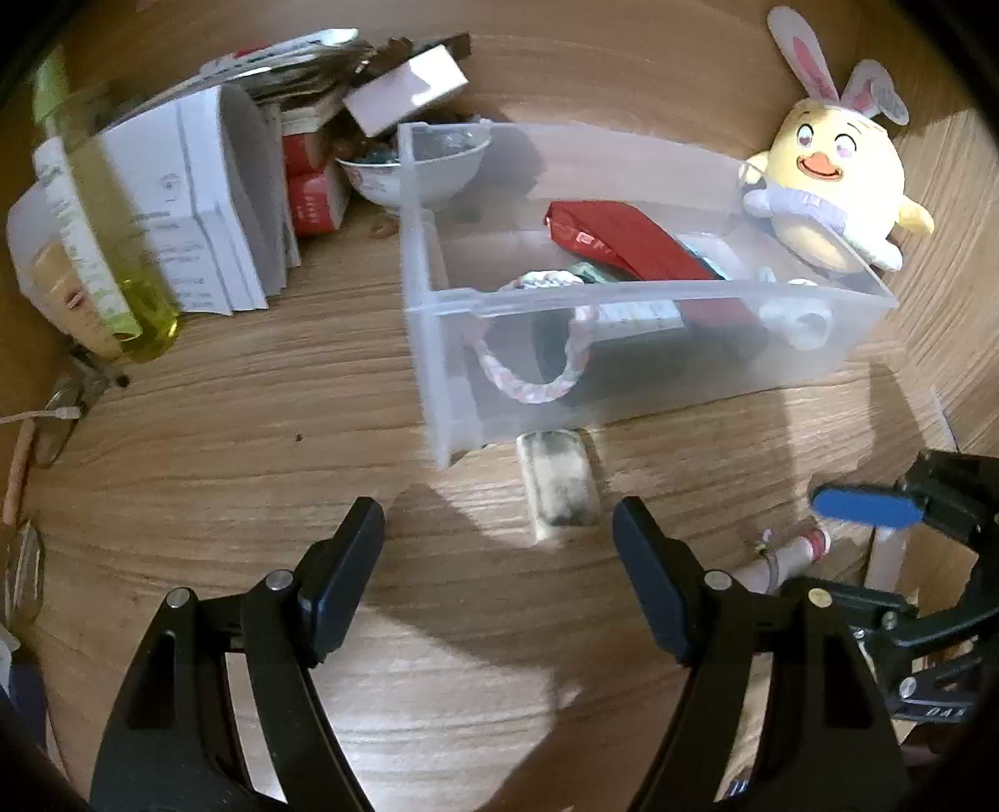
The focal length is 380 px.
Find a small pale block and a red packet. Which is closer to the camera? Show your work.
Small pale block: pixel (559, 485), depth ≈ 13.2 cm
Red packet: pixel (625, 241), depth ≈ 18.1 cm
Depths: 13.2 < 18.1
Closer: small pale block
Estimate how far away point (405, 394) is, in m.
0.16
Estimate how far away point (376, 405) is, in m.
0.16
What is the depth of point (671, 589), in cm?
7.2
